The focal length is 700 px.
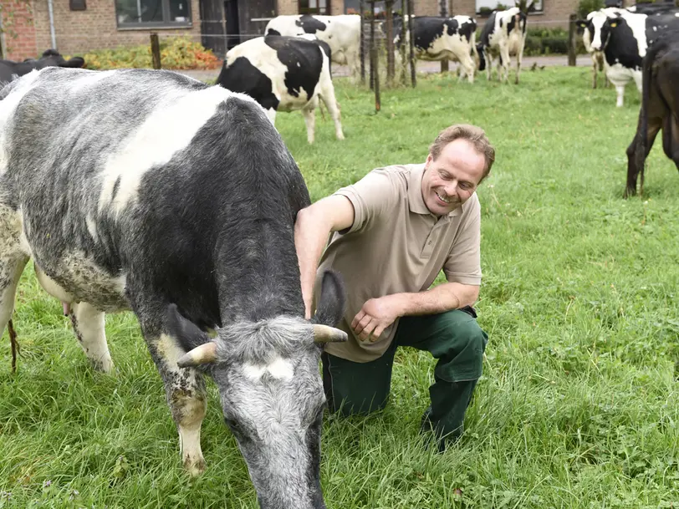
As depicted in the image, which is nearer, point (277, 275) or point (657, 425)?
point (277, 275)

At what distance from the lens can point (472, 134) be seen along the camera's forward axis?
10.5ft

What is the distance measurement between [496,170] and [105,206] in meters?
6.08

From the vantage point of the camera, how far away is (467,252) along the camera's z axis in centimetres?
329

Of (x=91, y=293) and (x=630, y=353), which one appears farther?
(x=630, y=353)

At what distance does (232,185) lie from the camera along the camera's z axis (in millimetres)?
2557

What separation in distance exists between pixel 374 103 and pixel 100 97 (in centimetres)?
1157

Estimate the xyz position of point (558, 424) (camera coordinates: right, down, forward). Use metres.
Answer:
(1.05, 0.82, 3.37)

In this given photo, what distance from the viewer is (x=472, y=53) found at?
22.7m

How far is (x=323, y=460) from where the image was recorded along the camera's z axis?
3.06 meters

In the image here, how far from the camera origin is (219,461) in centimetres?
311

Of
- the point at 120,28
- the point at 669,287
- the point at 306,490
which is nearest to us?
the point at 306,490

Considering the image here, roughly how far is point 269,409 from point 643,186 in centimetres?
632

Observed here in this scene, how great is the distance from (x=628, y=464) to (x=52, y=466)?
99.3 inches

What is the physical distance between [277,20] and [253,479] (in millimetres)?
18319

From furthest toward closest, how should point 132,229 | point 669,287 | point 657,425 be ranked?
point 669,287, point 657,425, point 132,229

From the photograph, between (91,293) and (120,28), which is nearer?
(91,293)

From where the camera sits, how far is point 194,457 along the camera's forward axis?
3.08 m

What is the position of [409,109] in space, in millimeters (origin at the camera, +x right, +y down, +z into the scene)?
(1345, -2803, 13484)

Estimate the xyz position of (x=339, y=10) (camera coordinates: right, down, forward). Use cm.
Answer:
(-2, -947, 2716)

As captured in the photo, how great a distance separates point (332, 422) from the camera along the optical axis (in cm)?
343

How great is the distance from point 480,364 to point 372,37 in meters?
13.4

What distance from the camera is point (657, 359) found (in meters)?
3.89
